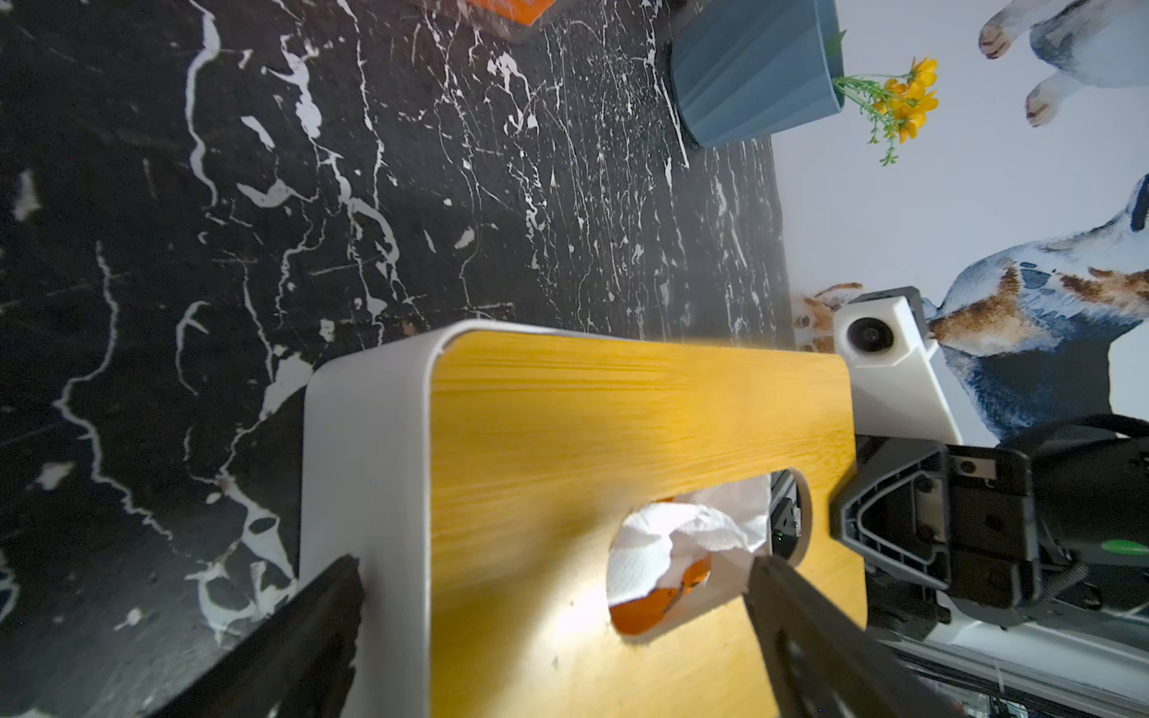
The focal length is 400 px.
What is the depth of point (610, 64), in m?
0.302
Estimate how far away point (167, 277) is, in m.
0.119
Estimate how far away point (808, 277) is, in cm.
66.1
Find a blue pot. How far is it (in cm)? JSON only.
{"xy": [751, 68], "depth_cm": 32.8}
